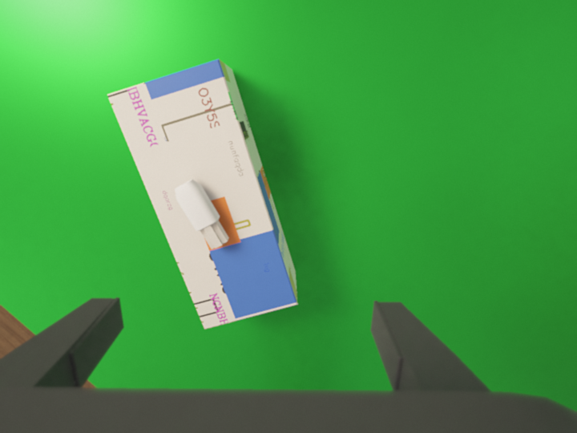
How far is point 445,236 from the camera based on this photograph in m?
0.296

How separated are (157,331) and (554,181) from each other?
359 millimetres

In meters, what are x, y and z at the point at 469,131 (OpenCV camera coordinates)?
(0.139, -0.066, 0.271)

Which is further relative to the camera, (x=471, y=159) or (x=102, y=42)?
(x=471, y=159)

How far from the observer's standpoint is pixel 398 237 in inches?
11.64

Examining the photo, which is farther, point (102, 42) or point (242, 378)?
point (242, 378)

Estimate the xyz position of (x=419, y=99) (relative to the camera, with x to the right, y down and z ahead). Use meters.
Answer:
(0.098, -0.087, 0.264)

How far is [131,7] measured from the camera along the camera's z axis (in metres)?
0.245

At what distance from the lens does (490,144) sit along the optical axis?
0.275m

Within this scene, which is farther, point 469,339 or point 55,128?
point 469,339

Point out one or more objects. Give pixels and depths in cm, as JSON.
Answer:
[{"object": "plug", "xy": [201, 212], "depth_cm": 21.5}, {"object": "box", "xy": [221, 159], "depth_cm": 22.0}]

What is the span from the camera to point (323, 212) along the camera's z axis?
289mm

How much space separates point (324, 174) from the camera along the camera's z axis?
0.280 m

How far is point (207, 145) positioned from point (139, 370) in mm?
237

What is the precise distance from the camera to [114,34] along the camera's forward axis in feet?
0.818

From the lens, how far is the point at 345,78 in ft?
0.851

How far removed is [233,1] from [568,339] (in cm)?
40.5
